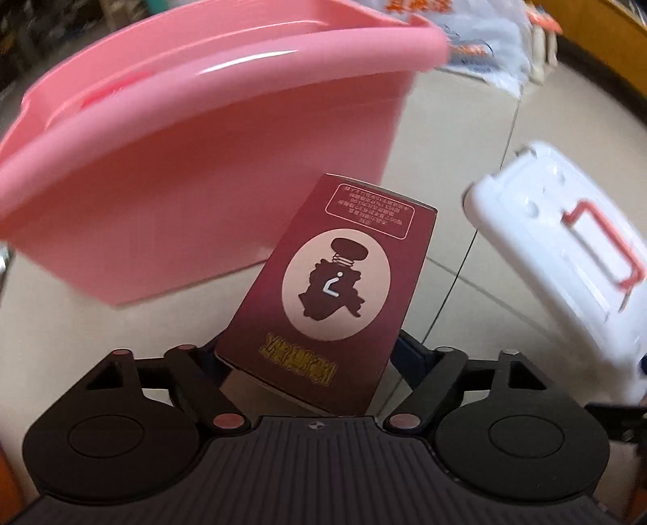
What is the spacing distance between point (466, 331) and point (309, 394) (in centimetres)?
14.1

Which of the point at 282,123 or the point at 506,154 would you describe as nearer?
the point at 282,123

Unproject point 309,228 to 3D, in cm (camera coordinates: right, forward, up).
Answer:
(-0.3, 12.8, 1.5)

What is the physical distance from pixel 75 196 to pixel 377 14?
0.601ft

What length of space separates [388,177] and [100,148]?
0.233m

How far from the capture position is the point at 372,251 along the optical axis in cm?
12.1

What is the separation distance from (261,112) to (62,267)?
0.495 feet

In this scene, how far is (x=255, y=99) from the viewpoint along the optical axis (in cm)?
9.8

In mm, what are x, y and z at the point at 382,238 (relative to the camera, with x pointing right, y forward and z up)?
(28, 124, 10)

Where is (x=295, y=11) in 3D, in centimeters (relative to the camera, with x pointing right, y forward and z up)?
(-1.7, 18.7, 21.1)

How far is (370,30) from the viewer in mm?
83

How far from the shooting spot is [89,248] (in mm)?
132

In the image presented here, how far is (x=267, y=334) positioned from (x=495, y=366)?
0.081 m

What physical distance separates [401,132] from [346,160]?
0.182m

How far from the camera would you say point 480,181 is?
0.237 metres

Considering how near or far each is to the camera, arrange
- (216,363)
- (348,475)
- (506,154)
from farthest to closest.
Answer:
(506,154), (216,363), (348,475)

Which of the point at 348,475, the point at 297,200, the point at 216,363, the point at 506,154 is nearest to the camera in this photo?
the point at 348,475

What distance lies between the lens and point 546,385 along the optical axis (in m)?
0.065

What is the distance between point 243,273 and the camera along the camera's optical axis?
0.216 metres

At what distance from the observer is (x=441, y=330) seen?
0.625 feet

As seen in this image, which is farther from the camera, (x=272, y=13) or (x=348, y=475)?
(x=272, y=13)

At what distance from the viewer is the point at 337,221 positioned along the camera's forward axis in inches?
5.07

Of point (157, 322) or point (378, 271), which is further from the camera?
point (157, 322)
